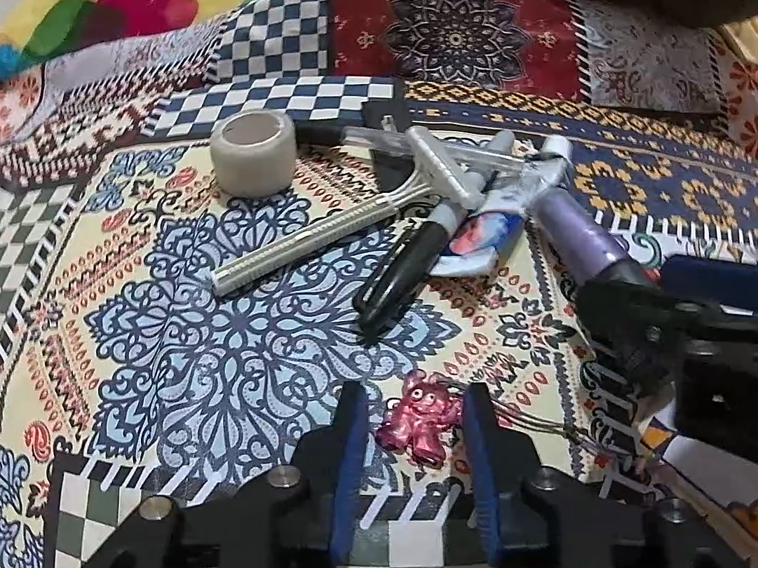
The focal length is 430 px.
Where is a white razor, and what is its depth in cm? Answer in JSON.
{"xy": [317, 237], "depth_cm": 15.5}
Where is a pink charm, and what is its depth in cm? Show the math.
Position in the image: (418, 417)
Endpoints: (395, 405), (449, 430)
Span in pixels = sqrt((449 - 395)^2 + (430 - 405)^2) = 60 px
True span: about 1.8 cm
Distance = focal length * true span / span in pixels = 430 * 1.8 / 60 = 12.9 cm
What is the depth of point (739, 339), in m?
0.073
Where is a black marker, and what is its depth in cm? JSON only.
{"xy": [409, 266], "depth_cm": 14.7}
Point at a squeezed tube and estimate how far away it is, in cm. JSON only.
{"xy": [486, 228], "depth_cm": 16.2}
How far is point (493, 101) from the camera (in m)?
0.238
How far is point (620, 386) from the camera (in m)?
0.138
